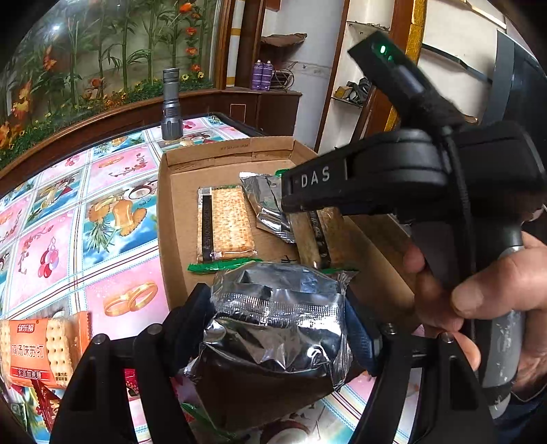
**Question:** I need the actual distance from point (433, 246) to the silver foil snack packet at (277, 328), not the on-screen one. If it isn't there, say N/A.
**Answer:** 8.5 centimeters.

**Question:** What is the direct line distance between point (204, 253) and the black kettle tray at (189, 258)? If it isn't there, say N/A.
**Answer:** N/A

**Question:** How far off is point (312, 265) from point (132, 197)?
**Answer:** 23.7 centimeters.

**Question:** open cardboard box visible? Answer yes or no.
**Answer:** Yes.

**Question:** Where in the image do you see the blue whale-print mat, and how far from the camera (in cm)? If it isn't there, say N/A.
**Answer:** N/A

